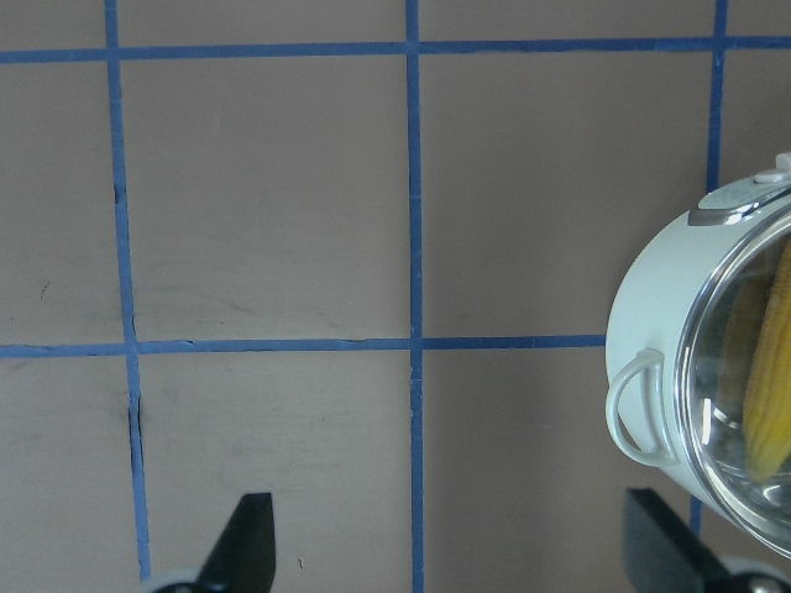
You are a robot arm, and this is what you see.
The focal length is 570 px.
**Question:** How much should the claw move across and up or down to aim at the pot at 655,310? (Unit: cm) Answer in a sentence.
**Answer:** Go 15.7 centimeters to the right and 2.6 centimeters up.

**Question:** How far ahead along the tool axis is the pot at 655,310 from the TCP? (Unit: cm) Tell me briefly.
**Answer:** Something like 22.0 centimeters.

